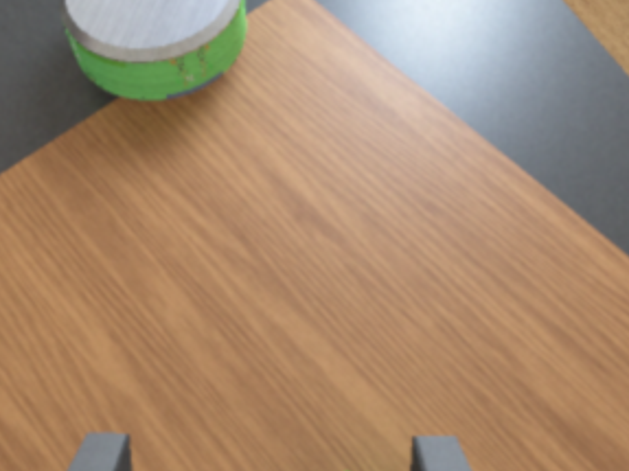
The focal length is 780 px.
**Question:** I want to know how far the can located at x=154, y=12 is from the camera. Roughly is fine.
**Answer:** 0.35m

**Question:** Guess how far pixel x=332, y=60 is from the lens. Roughly is fine.
**Answer:** 0.38m

**Question:** Estimate depth: pixel x=145, y=373. Roughly is fine.
**Answer:** 0.30m

**Question:** Camera-to-pixel x=334, y=274 range? Roughly is fine.
**Answer:** 0.32m

